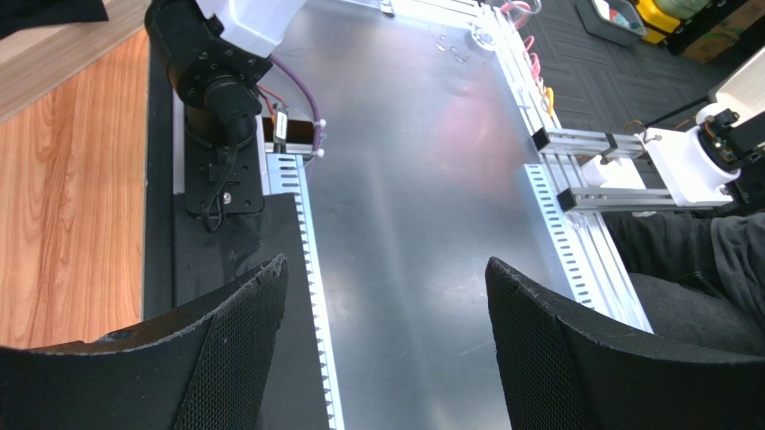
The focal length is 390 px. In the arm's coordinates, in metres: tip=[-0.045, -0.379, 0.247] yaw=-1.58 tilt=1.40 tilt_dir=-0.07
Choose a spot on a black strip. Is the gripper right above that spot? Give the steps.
Black strip: pixel (158, 227)
Where the gripper would land: (289, 361)
Error right in the picture ~ -0.134 m
Error up in the picture ~ 0.106 m
Picture right, in the arm's axes = (cos(yaw), sin(yaw)) = (cos(-1.58), sin(-1.58)) = (-0.009, -1.000)
Picture up, in the arm's axes = (-sin(yaw), cos(yaw)) = (1.000, -0.009)
Move = error right * picture right + error up * picture up = -0.134 * (-0.009, -1.000) + 0.106 * (1.000, -0.009) = (0.107, 0.133) m
Target = tip + move = (-0.045, -0.379) + (0.107, 0.133) = (0.062, -0.246) m
Length of the move = sqrt(0.107**2 + 0.133**2) = 0.171 m
Lined up (within 0.02 m)? 0.171 >= 0.02, so no
